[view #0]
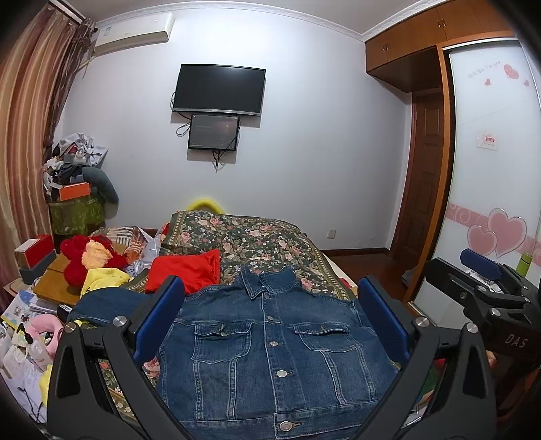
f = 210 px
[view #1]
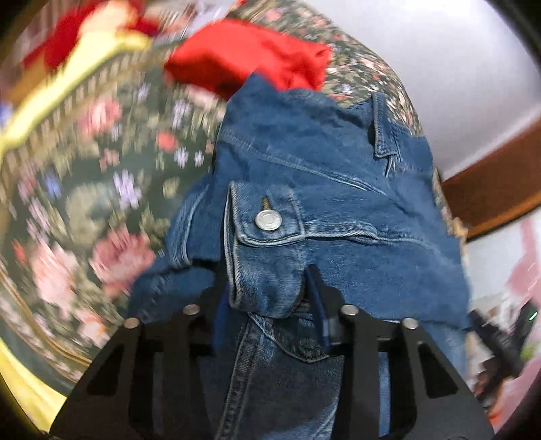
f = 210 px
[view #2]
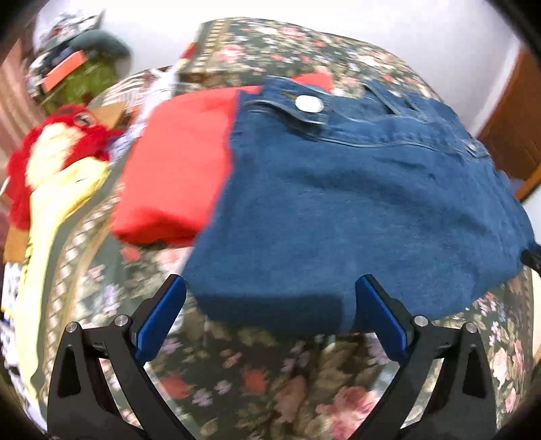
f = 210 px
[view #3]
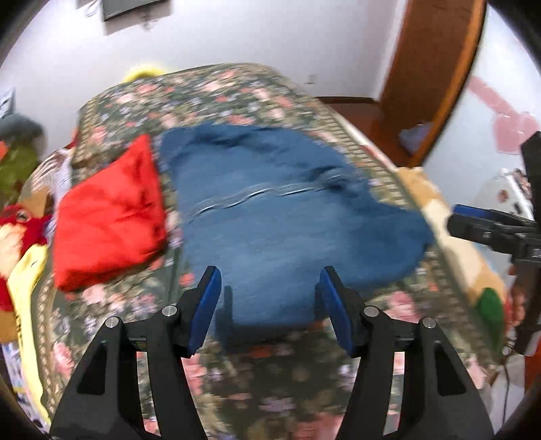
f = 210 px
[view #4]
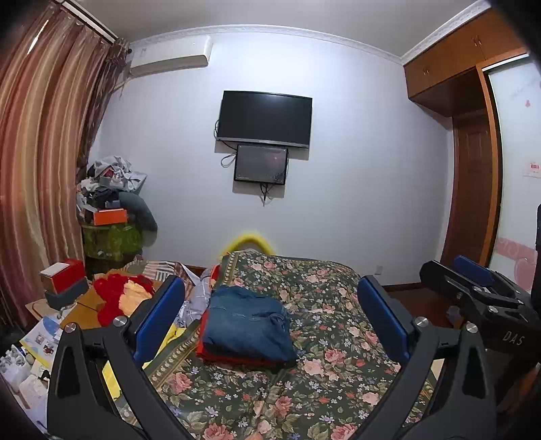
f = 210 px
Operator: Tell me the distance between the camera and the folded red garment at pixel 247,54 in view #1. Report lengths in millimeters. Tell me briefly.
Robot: The depth is 227 millimetres.
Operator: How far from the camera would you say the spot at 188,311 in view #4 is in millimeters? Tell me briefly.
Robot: About 650 millimetres.
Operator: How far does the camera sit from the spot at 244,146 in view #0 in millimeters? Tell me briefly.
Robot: Roughly 1687 millimetres from the viewpoint.
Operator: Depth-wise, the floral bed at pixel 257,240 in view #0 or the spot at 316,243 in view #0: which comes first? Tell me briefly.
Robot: Going with the floral bed at pixel 257,240 in view #0.
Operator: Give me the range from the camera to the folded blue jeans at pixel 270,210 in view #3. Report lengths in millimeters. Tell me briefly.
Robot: Its depth is about 203 millimetres.
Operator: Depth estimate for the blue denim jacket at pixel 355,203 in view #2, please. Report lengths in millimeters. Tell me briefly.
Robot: 142 millimetres from the camera.
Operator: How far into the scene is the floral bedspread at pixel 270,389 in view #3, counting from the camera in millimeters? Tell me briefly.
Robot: Its depth is about 142 millimetres.
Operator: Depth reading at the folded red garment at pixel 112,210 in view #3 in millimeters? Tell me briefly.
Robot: About 261 millimetres from the camera.
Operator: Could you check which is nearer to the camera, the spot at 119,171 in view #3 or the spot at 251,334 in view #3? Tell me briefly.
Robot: I'd say the spot at 251,334 in view #3.
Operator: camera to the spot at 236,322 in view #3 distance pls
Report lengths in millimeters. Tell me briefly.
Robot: 142 millimetres, roughly.
